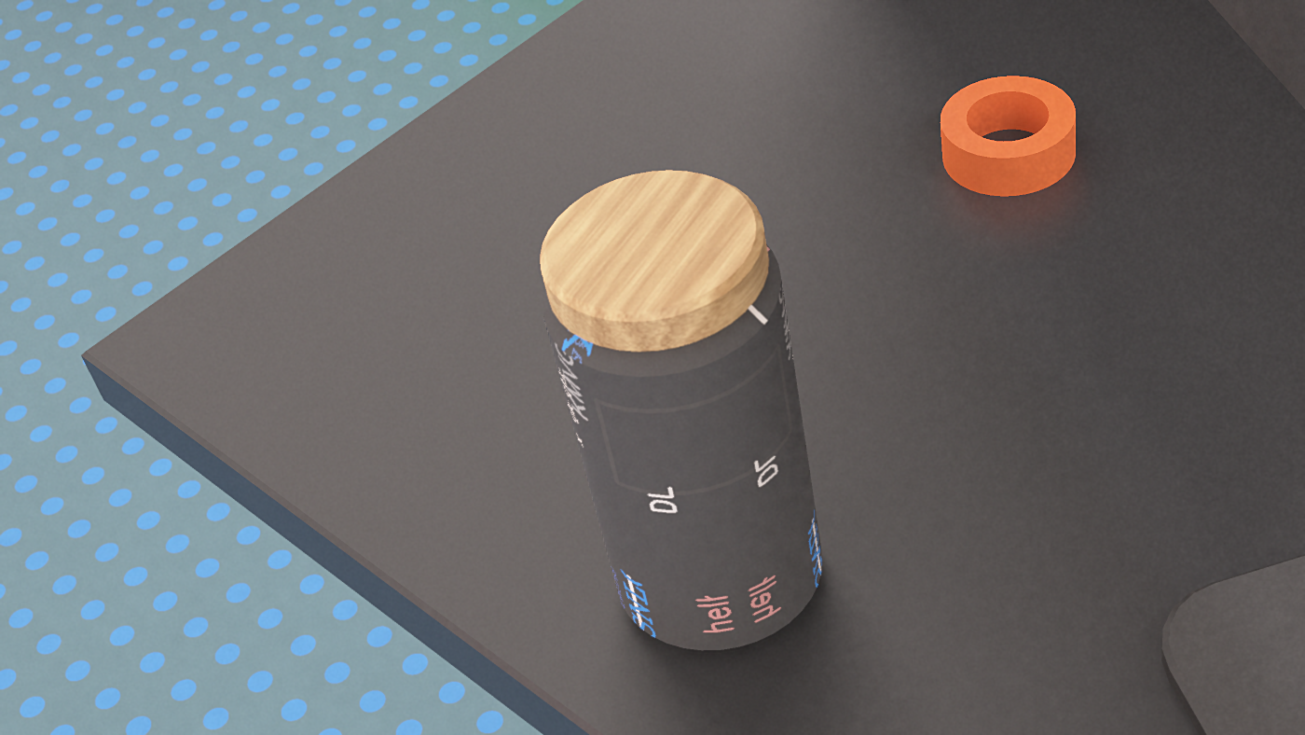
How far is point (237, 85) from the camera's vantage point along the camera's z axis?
2.573 metres

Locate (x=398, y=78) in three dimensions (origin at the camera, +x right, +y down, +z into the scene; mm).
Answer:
(-337, -383, 2523)

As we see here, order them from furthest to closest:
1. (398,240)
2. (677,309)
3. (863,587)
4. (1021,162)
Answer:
(398,240) → (1021,162) → (863,587) → (677,309)

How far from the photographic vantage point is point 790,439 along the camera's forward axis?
56.2 centimetres

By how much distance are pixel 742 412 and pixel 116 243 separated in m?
1.960

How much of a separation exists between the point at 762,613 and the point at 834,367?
0.419 ft

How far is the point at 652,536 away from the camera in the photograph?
0.567 meters

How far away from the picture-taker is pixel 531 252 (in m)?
0.765

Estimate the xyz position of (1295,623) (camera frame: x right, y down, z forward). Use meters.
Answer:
(0.192, 0.077, 0.569)

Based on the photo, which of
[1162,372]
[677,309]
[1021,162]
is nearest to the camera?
[677,309]

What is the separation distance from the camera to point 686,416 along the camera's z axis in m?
0.528

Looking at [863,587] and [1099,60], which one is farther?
[1099,60]

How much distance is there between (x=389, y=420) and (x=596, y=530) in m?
0.103

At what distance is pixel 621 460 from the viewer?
21.52 inches

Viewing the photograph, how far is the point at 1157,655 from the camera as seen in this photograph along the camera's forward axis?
0.581m

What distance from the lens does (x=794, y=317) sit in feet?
2.340

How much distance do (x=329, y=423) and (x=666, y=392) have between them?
22.9cm

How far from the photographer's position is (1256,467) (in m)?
0.627

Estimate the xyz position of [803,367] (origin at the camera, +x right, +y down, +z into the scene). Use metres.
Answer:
(0.055, 0.000, 0.694)

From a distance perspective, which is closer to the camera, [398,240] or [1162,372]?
[1162,372]

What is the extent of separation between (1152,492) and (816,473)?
0.368ft

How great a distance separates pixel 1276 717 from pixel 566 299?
0.779ft

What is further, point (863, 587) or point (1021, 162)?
point (1021, 162)
